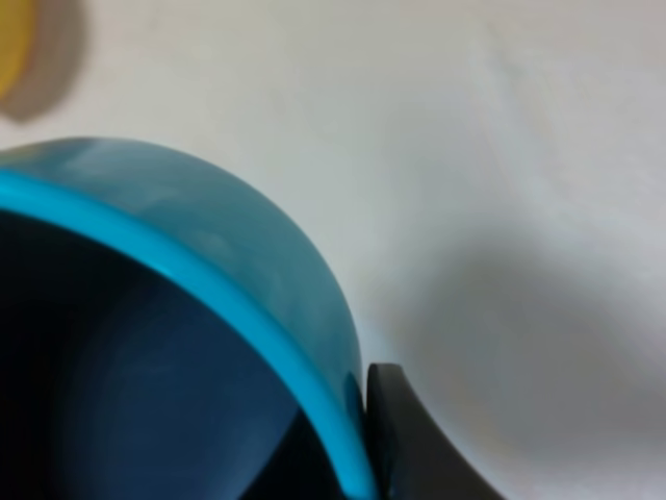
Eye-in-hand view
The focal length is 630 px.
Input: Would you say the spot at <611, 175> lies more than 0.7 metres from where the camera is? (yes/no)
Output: No
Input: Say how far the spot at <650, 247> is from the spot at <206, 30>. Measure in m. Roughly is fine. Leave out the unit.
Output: 0.24
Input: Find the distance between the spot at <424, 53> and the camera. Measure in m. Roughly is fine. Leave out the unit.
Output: 0.30
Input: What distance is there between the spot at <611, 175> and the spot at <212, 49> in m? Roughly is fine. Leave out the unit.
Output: 0.20
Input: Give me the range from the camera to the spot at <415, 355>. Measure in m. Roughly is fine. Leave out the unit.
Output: 0.32
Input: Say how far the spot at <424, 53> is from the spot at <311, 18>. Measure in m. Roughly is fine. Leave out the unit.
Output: 0.06
